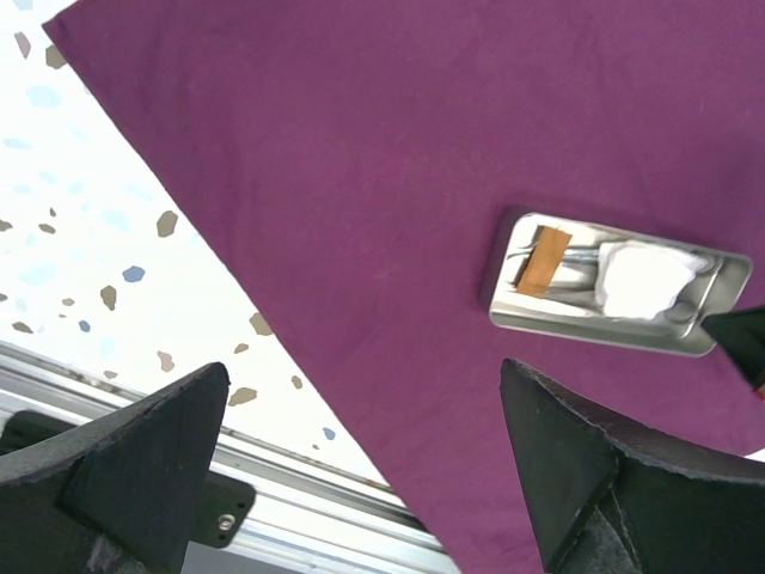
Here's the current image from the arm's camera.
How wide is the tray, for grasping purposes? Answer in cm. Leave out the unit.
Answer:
9.5
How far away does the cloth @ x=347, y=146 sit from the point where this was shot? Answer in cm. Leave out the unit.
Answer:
31.7
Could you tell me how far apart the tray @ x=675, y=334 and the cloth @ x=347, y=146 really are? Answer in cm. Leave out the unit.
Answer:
32.5
